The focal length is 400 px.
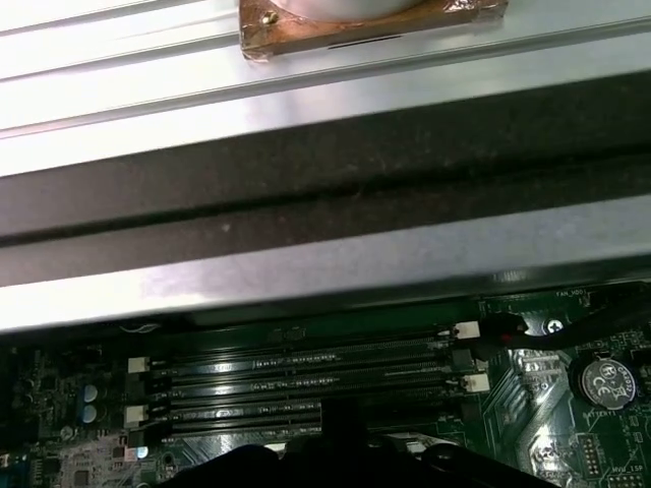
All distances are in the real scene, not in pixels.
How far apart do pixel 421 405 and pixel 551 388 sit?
55 mm

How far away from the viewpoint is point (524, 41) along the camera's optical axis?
0.23 meters

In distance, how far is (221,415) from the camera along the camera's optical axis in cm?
18.3

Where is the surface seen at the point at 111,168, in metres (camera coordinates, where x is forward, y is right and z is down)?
(0.045, -0.024, -0.009)

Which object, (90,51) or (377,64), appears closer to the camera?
(377,64)

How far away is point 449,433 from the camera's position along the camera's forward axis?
0.557 feet

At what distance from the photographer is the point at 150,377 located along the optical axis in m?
0.18

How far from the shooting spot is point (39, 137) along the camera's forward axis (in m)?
0.26

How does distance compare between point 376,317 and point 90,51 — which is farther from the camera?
point 90,51

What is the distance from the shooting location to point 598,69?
22.1cm

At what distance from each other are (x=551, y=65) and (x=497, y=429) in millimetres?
196

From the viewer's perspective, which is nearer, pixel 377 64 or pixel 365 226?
pixel 365 226

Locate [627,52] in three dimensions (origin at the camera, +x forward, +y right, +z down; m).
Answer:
(0.220, 0.166, -0.109)

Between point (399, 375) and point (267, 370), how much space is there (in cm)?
6.0

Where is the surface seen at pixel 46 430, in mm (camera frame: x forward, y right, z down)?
(193, -136, 88)

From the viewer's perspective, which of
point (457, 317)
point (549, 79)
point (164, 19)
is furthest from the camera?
point (164, 19)

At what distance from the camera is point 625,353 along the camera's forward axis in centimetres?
16.9

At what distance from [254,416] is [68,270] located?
0.508ft

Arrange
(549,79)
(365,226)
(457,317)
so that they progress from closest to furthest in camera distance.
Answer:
1. (365,226)
2. (457,317)
3. (549,79)

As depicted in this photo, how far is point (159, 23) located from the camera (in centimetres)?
26.5

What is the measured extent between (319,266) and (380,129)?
0.051 feet

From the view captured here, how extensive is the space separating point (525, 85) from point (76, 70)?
282 millimetres

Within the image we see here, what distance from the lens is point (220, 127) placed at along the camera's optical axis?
0.24 meters
